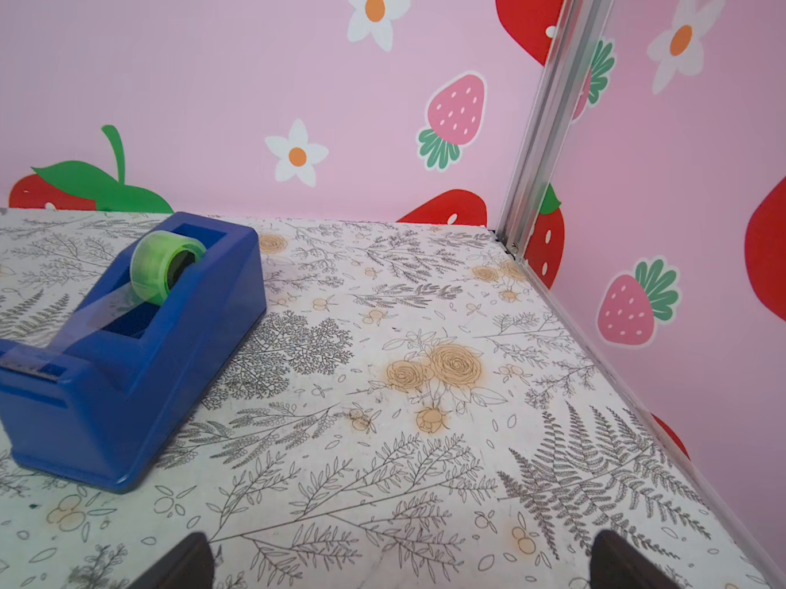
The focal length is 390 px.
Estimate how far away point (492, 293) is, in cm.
37.4
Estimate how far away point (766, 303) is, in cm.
25.0
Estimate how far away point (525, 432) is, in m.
0.254
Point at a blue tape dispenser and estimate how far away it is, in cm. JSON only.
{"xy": [92, 398], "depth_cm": 15.9}
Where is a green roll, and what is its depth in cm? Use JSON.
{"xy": [168, 252], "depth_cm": 20.5}
